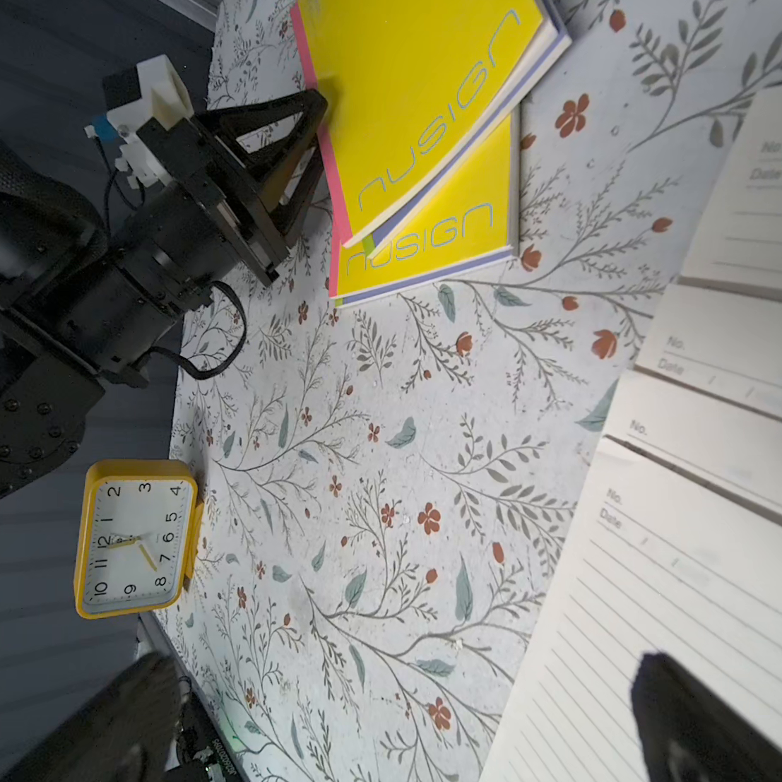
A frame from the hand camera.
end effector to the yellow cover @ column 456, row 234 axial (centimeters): 20.2
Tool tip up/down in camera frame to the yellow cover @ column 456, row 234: up
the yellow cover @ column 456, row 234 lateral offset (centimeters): right: 2.3
